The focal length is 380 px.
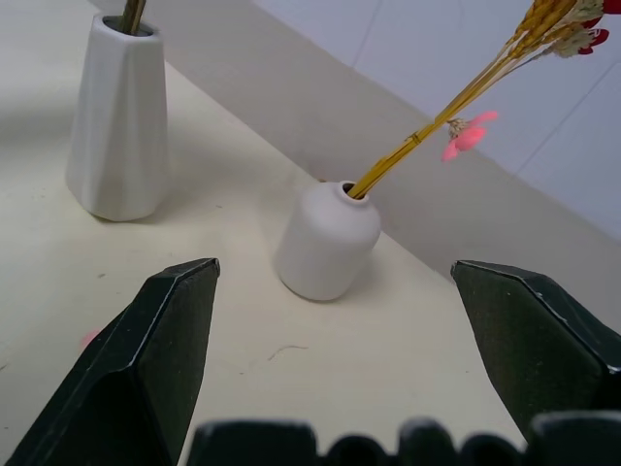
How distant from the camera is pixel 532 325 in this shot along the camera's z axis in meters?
0.07

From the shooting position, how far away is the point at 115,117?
0.25 metres

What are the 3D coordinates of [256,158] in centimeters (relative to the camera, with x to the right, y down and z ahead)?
(-5.9, -8.8, 45.6)

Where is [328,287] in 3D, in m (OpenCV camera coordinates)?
(0.018, 0.045, 0.312)

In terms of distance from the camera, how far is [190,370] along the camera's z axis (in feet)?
0.26

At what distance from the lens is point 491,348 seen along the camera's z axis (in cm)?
8.5

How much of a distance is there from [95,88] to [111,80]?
15 millimetres

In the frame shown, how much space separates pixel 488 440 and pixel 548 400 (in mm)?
27

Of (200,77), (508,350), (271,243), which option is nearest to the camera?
(508,350)

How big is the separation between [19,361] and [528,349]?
0.848 feet

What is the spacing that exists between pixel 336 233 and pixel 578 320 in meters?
0.22

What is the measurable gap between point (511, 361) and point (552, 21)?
0.754 ft

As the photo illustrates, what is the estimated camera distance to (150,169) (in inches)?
11.48

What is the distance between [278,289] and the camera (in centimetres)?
32.5

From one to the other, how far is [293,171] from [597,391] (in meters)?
0.42

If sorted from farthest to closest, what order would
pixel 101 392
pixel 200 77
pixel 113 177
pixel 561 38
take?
pixel 200 77
pixel 113 177
pixel 561 38
pixel 101 392

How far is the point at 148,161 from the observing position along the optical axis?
28.6 centimetres

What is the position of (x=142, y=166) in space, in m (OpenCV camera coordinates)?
(-0.122, -0.049, 0.284)

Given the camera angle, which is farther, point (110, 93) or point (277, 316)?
point (277, 316)

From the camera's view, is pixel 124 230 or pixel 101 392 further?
pixel 124 230

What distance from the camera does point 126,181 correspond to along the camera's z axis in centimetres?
28.5

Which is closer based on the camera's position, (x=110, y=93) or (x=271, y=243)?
(x=110, y=93)

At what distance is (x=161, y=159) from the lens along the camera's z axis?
0.30m
